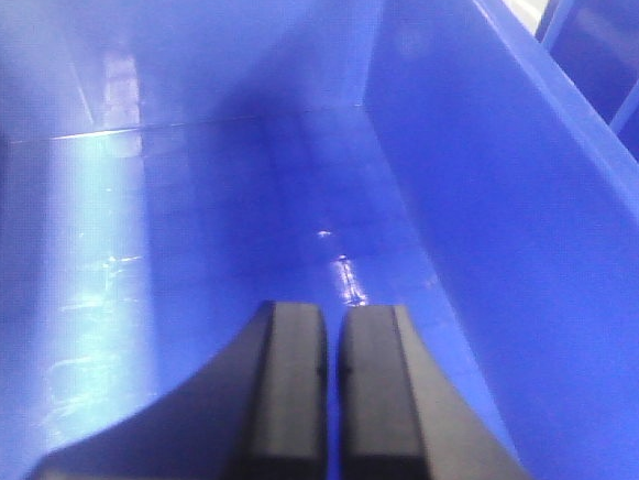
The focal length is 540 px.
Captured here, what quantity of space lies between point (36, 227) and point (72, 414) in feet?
0.458

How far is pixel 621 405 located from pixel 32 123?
414 mm

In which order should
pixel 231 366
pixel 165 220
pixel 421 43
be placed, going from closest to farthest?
pixel 231 366, pixel 421 43, pixel 165 220

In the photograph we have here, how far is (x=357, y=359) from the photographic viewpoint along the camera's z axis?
92 mm

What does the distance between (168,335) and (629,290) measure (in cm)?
25.0

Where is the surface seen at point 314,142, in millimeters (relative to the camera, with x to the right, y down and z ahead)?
(-4, -81, 448)

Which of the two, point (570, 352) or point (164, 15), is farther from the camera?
point (164, 15)

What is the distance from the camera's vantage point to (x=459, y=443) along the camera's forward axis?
0.236ft

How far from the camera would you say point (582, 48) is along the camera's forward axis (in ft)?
1.285

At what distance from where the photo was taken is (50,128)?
41.5 cm

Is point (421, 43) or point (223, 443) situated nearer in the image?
point (223, 443)

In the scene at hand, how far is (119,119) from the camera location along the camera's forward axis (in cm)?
42.4

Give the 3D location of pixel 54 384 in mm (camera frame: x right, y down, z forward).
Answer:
(-151, 82, 317)

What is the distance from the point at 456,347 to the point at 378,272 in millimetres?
71

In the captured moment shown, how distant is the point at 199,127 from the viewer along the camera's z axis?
1.461ft

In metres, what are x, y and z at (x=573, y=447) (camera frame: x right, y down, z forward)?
(0.122, 0.099, 0.269)

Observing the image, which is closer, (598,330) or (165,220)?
(598,330)

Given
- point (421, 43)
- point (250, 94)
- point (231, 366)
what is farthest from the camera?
point (250, 94)

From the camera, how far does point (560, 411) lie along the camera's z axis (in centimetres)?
27.4

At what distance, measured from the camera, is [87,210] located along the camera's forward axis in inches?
15.32

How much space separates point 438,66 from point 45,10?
254 millimetres

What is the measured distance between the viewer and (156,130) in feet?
1.437

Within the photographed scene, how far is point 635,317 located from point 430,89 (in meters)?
0.194
